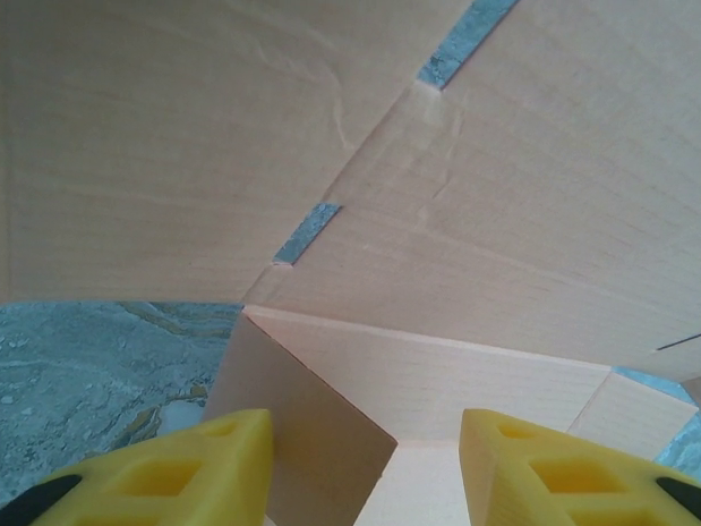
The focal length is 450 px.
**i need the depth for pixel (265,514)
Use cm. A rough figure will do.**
10

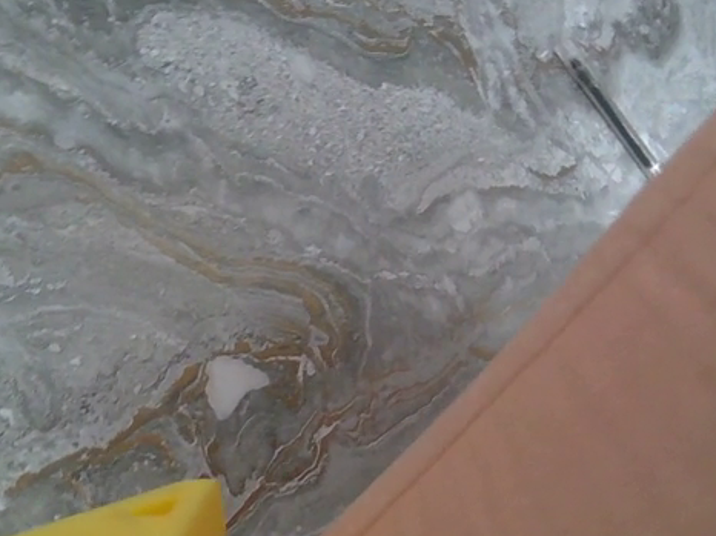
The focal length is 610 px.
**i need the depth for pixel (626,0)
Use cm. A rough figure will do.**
41

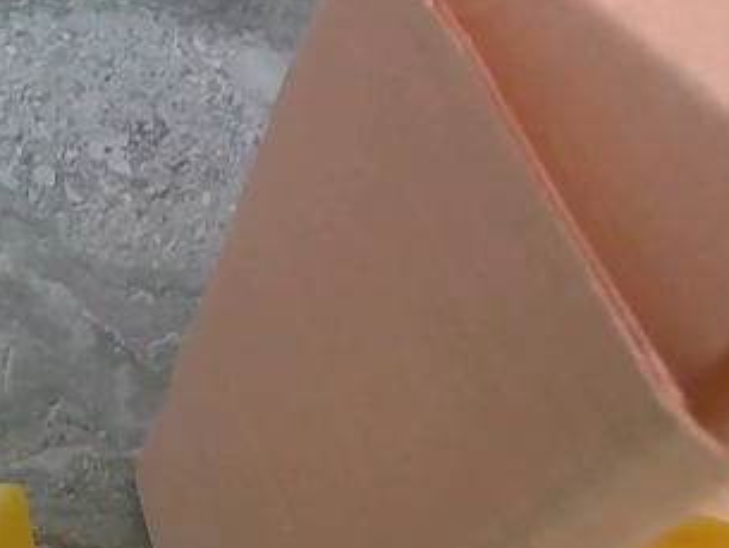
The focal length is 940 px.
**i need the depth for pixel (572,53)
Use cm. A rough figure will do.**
6

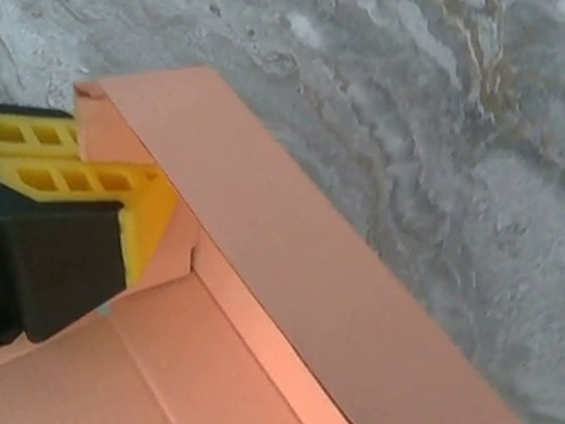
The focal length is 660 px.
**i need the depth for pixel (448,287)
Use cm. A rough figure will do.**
32

